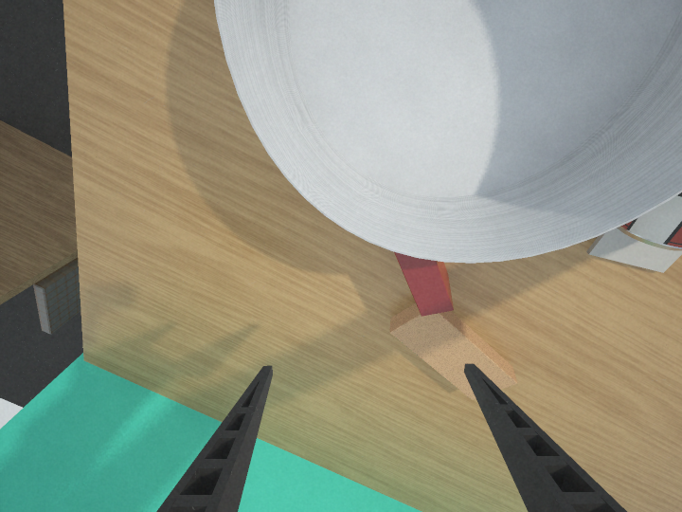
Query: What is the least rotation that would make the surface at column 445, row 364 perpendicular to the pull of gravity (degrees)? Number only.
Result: 0
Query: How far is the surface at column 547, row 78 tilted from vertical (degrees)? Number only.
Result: 90
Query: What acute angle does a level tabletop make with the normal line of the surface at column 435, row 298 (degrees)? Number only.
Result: 90
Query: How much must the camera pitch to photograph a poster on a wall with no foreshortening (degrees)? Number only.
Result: 55
